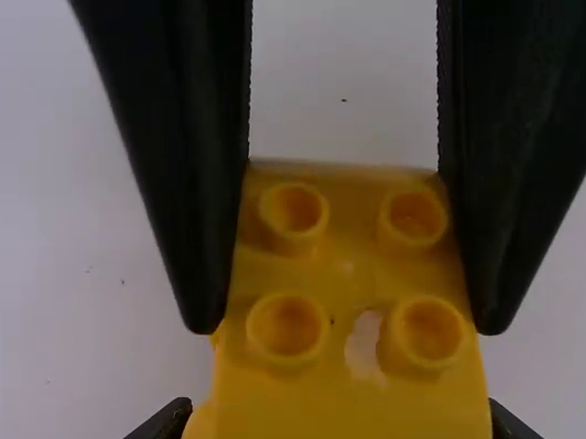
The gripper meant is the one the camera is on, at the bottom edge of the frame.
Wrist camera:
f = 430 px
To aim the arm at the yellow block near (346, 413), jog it 0.00 metres right and 0.03 metres up.
